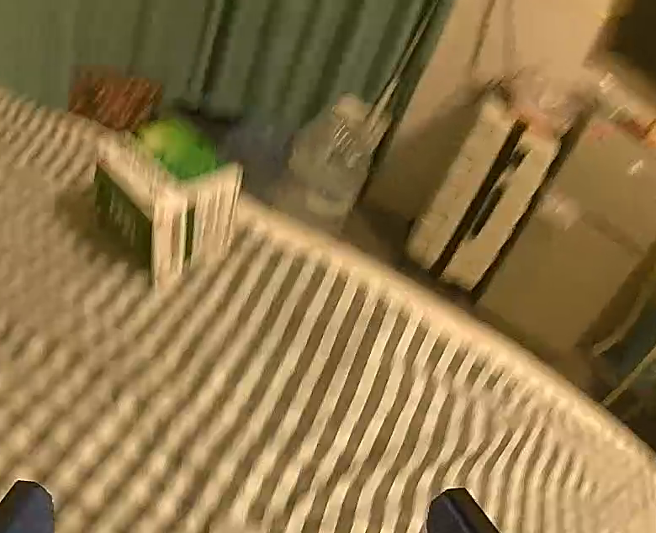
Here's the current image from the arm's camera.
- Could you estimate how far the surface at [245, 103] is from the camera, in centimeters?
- Around 212.2 cm.
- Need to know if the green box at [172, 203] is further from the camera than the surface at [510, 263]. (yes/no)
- No.
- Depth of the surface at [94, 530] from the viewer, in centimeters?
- Estimated at 22.1 cm.
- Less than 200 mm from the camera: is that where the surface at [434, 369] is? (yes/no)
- No.
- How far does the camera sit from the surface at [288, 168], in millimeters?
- The depth is 1572 mm.
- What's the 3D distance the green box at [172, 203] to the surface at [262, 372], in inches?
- Around 5.3 in, point to point.
